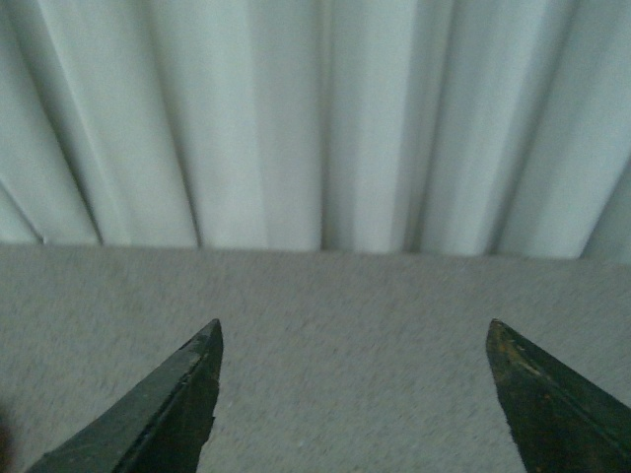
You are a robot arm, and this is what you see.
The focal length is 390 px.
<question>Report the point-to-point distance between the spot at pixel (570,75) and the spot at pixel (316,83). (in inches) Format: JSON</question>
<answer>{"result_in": 10.9}</answer>
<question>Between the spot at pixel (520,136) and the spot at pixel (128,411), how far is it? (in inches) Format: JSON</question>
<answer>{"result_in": 19.0}</answer>
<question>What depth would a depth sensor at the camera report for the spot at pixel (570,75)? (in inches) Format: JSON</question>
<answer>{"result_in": 16.7}</answer>
